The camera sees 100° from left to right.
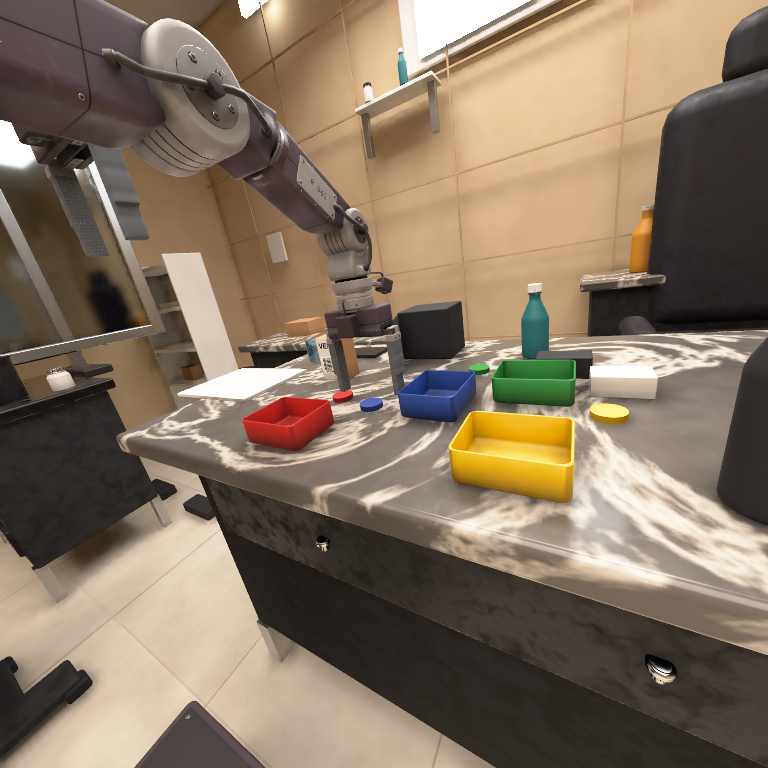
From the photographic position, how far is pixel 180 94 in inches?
9.79

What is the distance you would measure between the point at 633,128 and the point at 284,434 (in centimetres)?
213.7

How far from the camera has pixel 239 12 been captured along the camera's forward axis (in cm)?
223.3

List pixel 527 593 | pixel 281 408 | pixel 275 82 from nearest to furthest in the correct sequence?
pixel 527 593 < pixel 281 408 < pixel 275 82

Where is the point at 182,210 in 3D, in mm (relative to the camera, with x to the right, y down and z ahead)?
(-1736, -1495, 2738)

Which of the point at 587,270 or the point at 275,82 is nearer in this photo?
the point at 587,270

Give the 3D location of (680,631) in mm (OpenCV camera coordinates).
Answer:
(278, 232, 298)

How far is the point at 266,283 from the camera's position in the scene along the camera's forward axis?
3057 mm

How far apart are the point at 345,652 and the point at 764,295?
1.831m

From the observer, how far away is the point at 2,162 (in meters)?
1.406

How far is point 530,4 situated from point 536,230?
3.214 ft

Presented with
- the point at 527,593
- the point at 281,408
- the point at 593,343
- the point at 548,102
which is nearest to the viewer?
the point at 527,593

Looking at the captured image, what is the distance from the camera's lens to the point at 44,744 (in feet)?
2.779

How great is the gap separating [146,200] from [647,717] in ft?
11.693

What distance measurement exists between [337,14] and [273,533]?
2.793 metres

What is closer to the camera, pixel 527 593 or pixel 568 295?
pixel 527 593

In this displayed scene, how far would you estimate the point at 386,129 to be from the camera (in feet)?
6.717

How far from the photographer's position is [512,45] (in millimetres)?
1618

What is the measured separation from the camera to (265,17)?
2159mm

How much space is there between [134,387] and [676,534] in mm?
3115

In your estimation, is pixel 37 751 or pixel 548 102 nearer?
pixel 37 751

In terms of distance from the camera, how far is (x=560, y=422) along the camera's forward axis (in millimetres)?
371

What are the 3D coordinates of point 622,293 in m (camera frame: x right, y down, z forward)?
(1.071, -0.406, 1.427)
